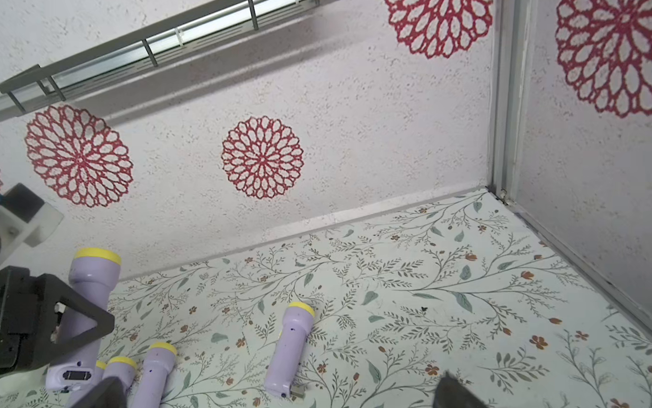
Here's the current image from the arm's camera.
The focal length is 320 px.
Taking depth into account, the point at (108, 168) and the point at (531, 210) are 846 millimetres apart.
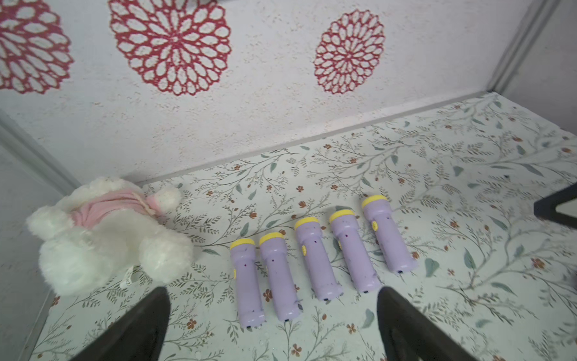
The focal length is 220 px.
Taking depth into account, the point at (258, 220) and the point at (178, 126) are 285 millimetres apart.
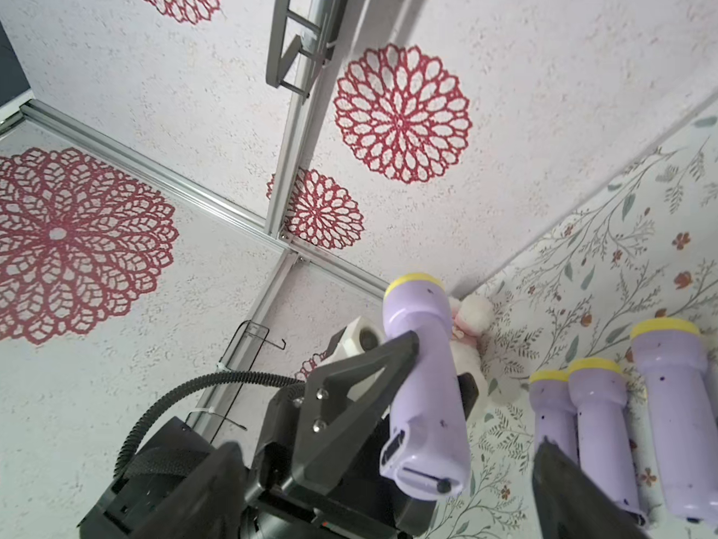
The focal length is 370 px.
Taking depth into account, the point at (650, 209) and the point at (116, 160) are 929 millimetres apart.
